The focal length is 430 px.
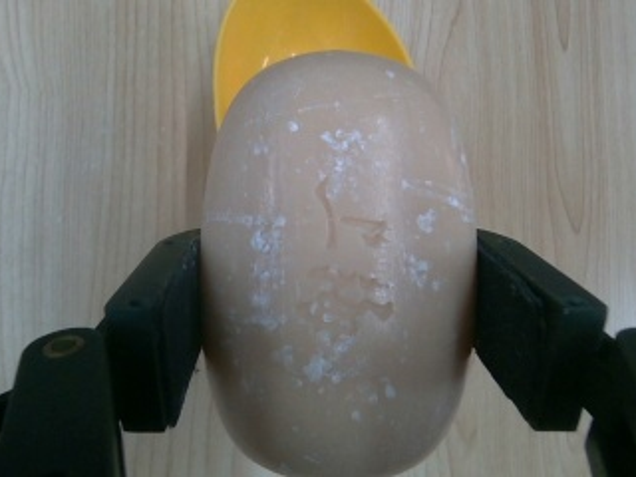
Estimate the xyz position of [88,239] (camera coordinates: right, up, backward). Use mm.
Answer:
(-101, 0, -185)

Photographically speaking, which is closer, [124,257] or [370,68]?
[370,68]

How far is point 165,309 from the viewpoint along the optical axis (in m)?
0.065

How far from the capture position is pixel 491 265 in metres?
0.080

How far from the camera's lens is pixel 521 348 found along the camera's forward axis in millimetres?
73

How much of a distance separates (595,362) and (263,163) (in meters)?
0.061

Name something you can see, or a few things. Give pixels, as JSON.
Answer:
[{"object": "bowl", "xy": [307, 34]}]

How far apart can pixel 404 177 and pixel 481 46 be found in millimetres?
194

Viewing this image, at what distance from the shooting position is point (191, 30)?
20.2 centimetres

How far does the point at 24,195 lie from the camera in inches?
7.16

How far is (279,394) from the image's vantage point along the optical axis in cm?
7.0

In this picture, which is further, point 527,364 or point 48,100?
point 48,100

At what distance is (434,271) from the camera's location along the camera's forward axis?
0.073 meters

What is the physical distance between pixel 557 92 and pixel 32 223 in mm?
266

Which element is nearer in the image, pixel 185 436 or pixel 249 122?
pixel 249 122

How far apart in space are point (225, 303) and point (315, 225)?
0.067 feet

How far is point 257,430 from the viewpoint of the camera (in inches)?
2.86

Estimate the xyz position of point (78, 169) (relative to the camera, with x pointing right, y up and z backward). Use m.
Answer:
(-0.107, 0.031, -0.187)
